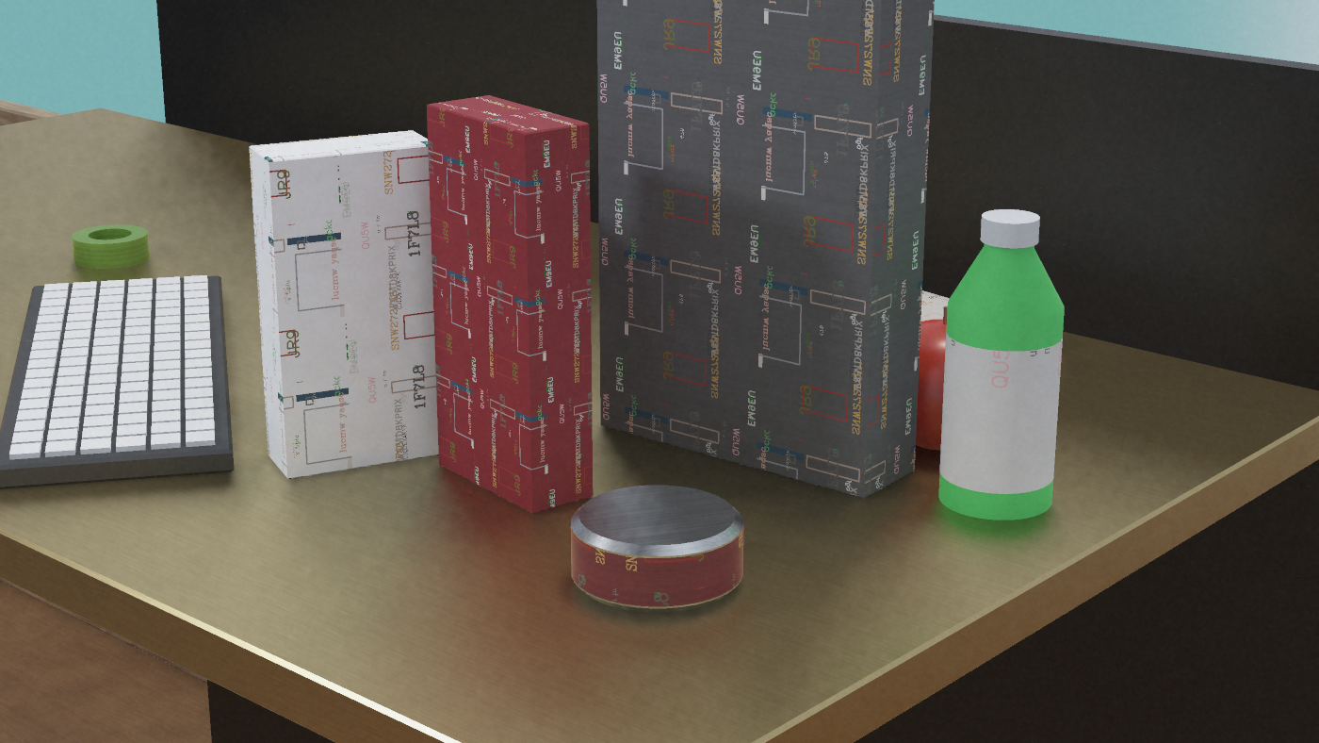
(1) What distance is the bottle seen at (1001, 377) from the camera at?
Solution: approximately 110.5 cm
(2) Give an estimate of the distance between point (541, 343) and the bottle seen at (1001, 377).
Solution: approximately 24.0 cm
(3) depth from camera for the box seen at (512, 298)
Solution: approximately 111.0 cm
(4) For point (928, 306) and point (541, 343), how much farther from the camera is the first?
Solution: approximately 34.1 cm
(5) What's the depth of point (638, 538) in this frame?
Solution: approximately 101.7 cm
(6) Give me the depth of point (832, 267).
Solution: approximately 113.2 cm
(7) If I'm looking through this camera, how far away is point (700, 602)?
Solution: approximately 102.1 cm
